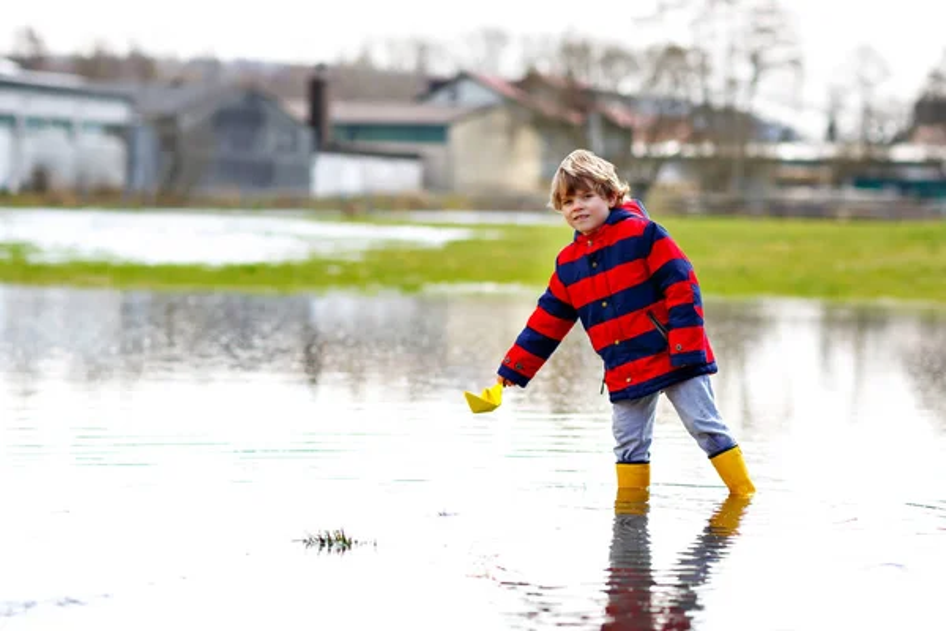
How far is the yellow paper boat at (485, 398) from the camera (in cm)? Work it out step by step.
Edge pixels: (465, 398), (504, 388)
Physical span ≈ 16.4 cm
Span in pixels = √((504 − 465)² + (398 − 388)²) = 40 px
Focal length ≈ 1910 px
Depth = focal length × physical span ÷ span in pixels = 1910 × 16.4 ÷ 40 = 783.1 cm
